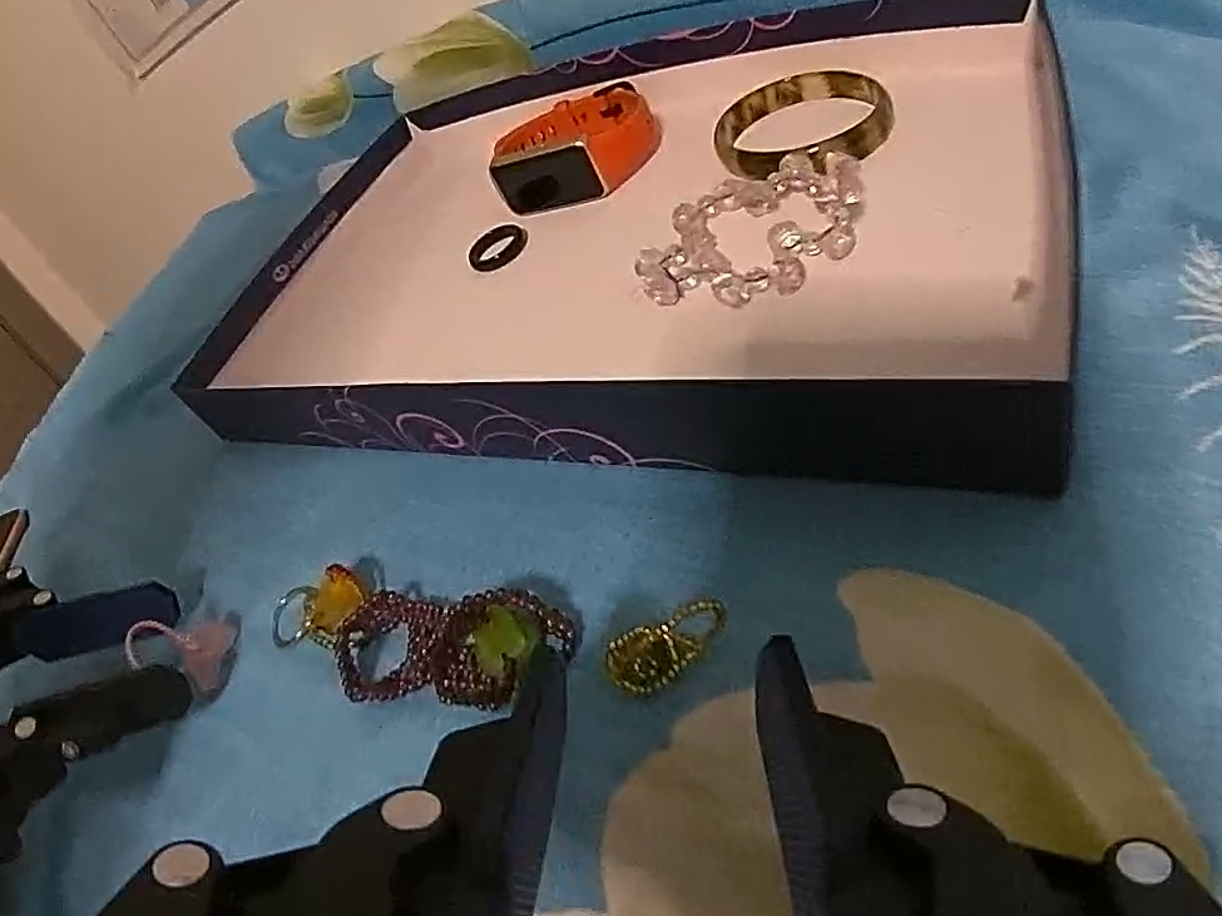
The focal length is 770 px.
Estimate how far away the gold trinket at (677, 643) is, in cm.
15.2
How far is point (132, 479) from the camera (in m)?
0.299
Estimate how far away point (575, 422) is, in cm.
17.0
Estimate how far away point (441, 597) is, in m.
0.181
